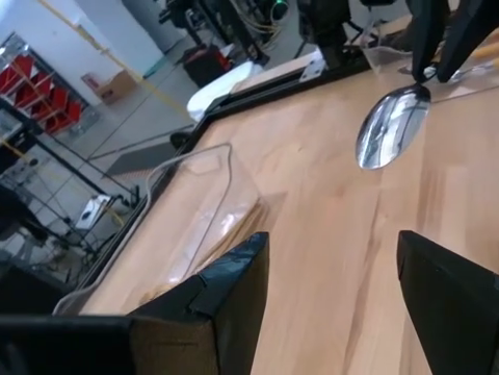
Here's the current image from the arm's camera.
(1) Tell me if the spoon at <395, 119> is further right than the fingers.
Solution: Yes
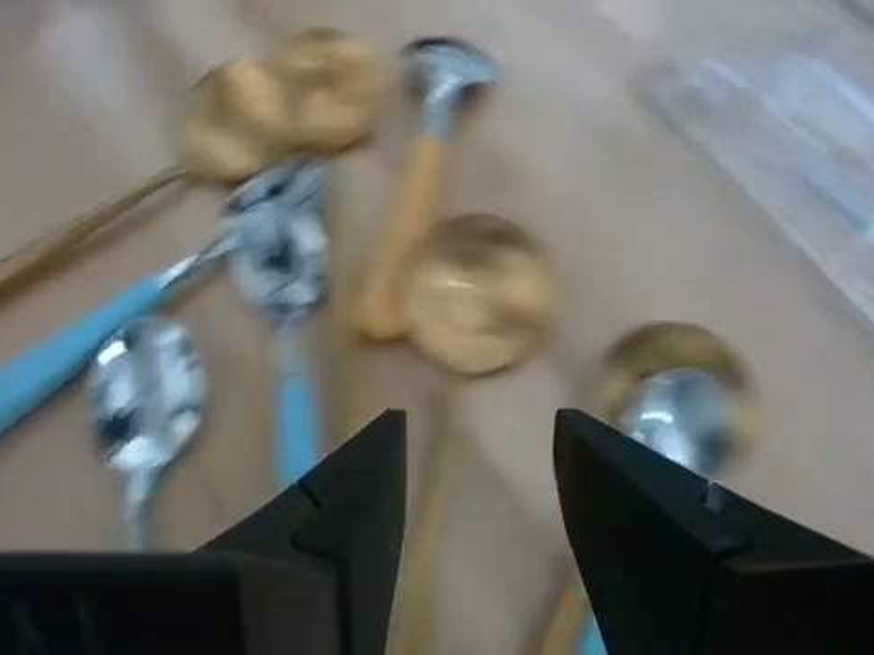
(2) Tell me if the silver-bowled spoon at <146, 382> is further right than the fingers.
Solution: No
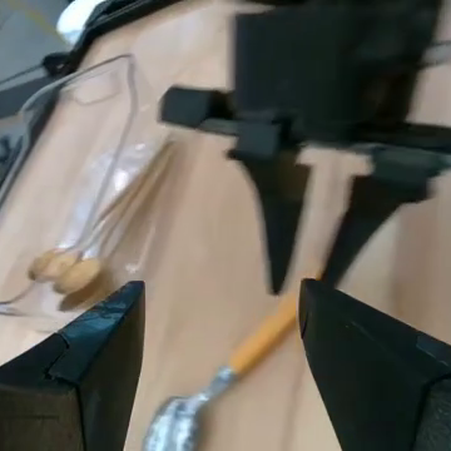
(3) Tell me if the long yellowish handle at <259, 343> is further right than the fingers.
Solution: Yes
